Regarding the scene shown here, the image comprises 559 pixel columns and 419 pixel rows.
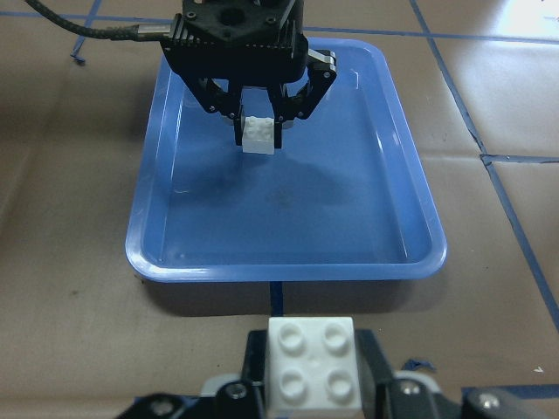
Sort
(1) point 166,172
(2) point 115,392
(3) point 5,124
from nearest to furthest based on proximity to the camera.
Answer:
(2) point 115,392 → (1) point 166,172 → (3) point 5,124

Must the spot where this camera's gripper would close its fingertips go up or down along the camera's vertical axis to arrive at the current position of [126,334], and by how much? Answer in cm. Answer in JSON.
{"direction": "down", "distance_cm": 3.8}

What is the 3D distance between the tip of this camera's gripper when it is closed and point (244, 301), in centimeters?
17.7

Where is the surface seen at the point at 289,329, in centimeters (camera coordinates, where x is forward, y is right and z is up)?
(14.8, 0.2, -4.5)

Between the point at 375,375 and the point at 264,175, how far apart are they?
1.004 ft

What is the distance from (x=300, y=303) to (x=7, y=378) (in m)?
0.219

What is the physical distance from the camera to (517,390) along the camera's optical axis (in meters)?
0.305

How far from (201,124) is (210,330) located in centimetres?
23.2

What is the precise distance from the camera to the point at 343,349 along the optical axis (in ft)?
0.464

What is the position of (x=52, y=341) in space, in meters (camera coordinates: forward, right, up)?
(0.300, -0.173, -0.101)

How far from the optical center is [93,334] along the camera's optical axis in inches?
12.04

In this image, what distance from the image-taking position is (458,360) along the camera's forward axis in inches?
12.44

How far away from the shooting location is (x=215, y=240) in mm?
361

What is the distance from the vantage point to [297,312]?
328 mm

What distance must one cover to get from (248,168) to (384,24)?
356mm

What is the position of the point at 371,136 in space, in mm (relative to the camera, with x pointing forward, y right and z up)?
(455, 98, 79)

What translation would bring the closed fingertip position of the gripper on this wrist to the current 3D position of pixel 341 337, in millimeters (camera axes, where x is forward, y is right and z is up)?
(-14, 9, 13)

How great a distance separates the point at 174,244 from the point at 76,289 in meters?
0.084

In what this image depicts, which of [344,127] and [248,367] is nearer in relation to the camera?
[248,367]

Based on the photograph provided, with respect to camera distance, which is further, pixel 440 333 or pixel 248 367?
pixel 440 333

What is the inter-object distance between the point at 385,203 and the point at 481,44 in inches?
13.98

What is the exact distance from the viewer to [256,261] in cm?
35.2

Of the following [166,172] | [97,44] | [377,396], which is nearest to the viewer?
[377,396]

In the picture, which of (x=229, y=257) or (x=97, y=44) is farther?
(x=97, y=44)

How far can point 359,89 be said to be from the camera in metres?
0.503

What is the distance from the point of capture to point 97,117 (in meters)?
0.443

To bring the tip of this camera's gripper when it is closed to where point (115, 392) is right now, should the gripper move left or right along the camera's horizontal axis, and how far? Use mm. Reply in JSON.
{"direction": "left", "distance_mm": 130}
